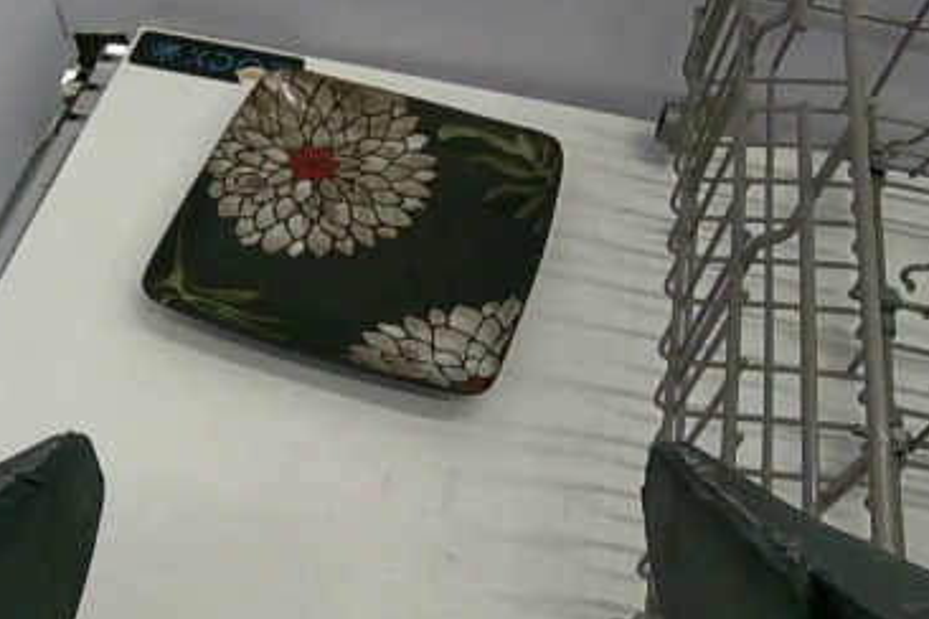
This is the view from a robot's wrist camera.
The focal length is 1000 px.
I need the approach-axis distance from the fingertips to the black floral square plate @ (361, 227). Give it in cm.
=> 32.6 cm.
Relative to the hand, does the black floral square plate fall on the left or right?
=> Left.
